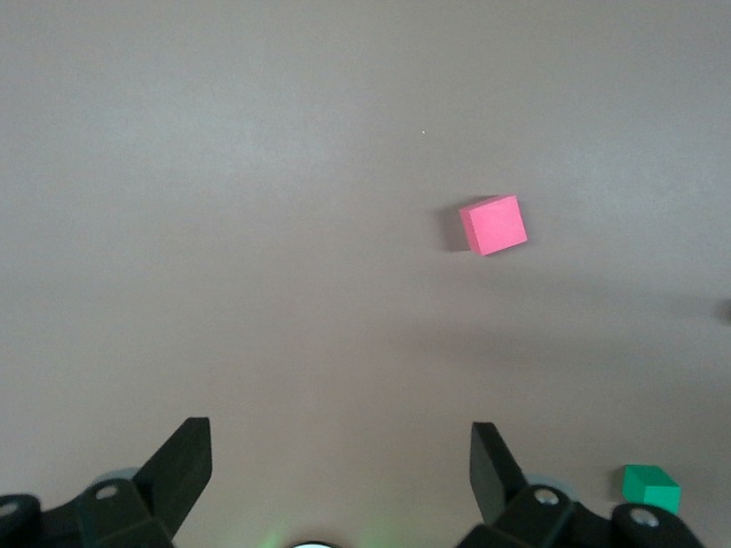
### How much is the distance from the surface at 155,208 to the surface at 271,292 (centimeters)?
19.3

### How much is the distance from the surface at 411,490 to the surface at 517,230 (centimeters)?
42.0

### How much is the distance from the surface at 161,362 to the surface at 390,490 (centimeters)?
39.0

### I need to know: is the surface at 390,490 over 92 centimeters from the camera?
Nope.

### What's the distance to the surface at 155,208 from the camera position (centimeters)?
59.9

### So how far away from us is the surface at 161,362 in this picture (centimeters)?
63.8

